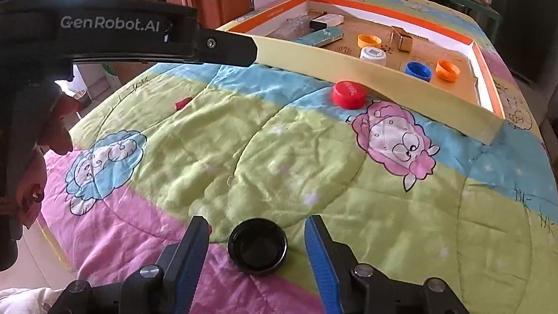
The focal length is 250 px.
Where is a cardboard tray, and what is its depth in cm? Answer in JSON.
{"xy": [385, 78], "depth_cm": 19.3}
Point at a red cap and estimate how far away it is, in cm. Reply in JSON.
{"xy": [348, 95], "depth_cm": 20.0}
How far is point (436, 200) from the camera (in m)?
0.139
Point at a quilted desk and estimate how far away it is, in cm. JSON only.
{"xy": [302, 173], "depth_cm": 16.4}
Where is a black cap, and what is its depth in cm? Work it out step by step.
Position in the image: (257, 247)
Edge pixels: (228, 238), (286, 254)
Apparent size = √((286 - 228)² + (254 - 238)²) = 60 px
Physical size ≈ 3.1 cm
Distance from the camera = focal length × physical size / apparent size = 250 × 3.1 / 60 = 12.9 cm
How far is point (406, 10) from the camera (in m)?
0.433
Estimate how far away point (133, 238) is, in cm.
14.1
